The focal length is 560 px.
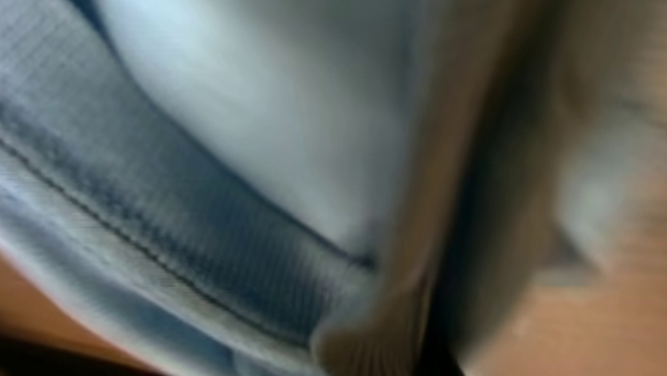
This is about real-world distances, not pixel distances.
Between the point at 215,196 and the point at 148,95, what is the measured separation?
0.030 m

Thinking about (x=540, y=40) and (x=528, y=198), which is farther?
(x=528, y=198)

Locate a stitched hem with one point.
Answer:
(112, 191)

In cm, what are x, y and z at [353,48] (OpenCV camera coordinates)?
(0.4, -2.4, 9.7)

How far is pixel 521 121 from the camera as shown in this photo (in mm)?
99

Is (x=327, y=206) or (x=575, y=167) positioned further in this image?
(x=327, y=206)

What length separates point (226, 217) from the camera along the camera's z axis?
0.146 metres

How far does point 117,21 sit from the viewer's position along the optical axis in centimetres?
11.5

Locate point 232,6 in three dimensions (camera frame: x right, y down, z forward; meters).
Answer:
(-0.017, -0.032, 0.098)

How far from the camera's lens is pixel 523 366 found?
0.182 meters

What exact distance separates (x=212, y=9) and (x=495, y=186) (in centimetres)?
6.4

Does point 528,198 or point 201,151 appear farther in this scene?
point 201,151

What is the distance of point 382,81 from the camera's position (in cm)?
9.9

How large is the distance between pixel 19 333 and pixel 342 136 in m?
0.330

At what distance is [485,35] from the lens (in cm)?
8.5

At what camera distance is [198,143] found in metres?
0.136

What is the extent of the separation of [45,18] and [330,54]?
0.063 metres

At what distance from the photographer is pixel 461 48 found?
8.7 cm
